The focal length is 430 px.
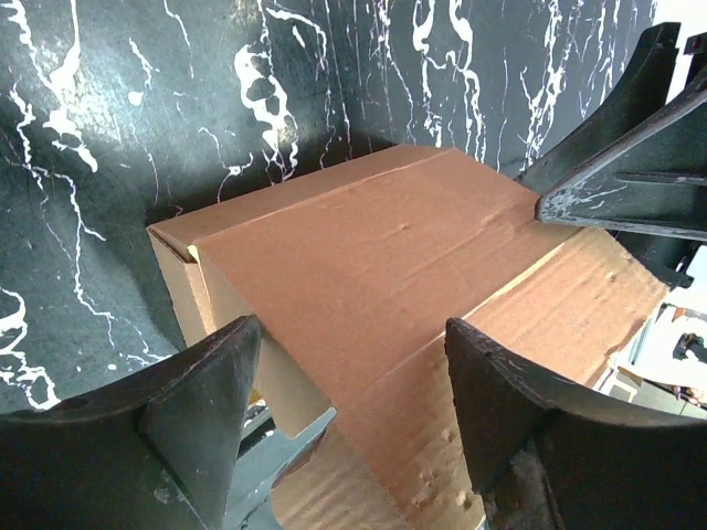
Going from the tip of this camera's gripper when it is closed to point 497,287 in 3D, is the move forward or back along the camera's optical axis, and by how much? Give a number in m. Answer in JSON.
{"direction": "forward", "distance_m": 0.029}

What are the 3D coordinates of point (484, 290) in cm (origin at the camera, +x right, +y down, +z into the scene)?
(5.3, 0.9, 17.5)

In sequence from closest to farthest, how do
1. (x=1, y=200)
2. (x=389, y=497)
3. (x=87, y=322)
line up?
1. (x=389, y=497)
2. (x=1, y=200)
3. (x=87, y=322)

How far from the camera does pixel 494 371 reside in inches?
3.78

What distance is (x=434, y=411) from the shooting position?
0.448ft

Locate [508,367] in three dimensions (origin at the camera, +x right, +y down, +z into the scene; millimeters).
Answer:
(34, 22, 96)

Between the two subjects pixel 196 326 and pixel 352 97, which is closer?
pixel 196 326

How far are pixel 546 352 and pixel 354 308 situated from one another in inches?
2.98

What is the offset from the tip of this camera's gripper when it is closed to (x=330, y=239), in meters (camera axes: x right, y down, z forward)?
(-0.009, -0.032, 0.039)

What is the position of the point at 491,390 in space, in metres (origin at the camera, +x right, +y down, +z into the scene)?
(0.031, 0.028, 0.098)

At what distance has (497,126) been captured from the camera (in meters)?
0.383

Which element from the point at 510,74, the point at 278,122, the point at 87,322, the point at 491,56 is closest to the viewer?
the point at 87,322

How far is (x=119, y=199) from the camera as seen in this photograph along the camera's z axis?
0.639ft

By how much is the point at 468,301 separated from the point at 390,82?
0.574ft

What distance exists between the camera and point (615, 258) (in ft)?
0.709

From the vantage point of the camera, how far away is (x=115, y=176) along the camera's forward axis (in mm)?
190

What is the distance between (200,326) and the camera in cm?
20.2

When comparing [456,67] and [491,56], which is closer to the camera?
[456,67]

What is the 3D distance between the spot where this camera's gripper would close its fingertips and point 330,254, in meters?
0.041

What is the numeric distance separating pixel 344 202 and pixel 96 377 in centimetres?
15.3

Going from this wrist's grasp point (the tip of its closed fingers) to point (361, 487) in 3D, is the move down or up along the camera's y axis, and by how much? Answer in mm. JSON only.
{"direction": "down", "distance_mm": 44}

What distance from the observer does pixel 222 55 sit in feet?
0.665

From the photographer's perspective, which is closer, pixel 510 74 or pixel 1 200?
pixel 1 200

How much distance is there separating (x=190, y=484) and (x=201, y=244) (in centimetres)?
10.6

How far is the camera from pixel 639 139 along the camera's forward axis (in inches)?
7.21

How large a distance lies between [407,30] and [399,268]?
0.180 meters

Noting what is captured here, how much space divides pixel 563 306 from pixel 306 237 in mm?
114
